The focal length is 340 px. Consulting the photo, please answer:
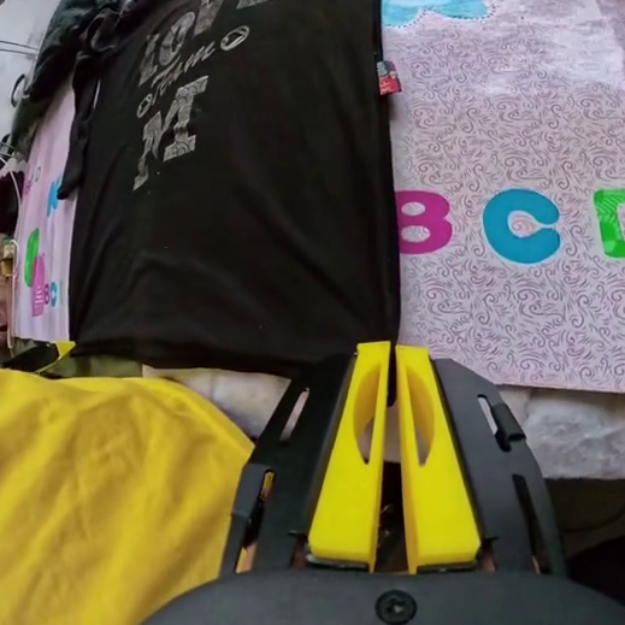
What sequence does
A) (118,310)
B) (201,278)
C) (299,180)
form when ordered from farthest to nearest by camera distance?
(118,310) → (201,278) → (299,180)

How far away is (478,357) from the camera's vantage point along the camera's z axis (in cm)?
17.9

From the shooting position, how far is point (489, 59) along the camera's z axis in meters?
0.174

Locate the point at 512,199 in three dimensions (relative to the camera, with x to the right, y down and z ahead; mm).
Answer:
(114, -70, 171)

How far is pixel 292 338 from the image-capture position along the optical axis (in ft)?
0.799

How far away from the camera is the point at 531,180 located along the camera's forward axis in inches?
6.46

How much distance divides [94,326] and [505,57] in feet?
1.805

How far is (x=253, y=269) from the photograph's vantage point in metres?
0.264

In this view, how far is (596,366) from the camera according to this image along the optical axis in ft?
0.453

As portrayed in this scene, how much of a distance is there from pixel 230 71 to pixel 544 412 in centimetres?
39.0

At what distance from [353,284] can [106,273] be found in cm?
36.8

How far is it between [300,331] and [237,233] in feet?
0.326

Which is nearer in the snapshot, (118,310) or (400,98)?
(400,98)

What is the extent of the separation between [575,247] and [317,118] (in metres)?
0.198

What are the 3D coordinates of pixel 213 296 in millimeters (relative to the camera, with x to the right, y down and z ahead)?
(-85, -14, 289)

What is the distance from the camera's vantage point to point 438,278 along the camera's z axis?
19.5 centimetres

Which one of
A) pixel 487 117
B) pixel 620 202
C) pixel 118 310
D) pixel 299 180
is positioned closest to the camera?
pixel 620 202

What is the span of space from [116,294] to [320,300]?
31.0 centimetres

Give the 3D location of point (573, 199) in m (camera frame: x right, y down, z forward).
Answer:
(0.146, -0.070, 0.150)

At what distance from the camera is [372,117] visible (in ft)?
0.684

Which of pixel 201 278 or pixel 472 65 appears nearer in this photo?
pixel 472 65

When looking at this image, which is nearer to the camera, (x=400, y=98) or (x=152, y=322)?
(x=400, y=98)

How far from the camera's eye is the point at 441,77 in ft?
0.627
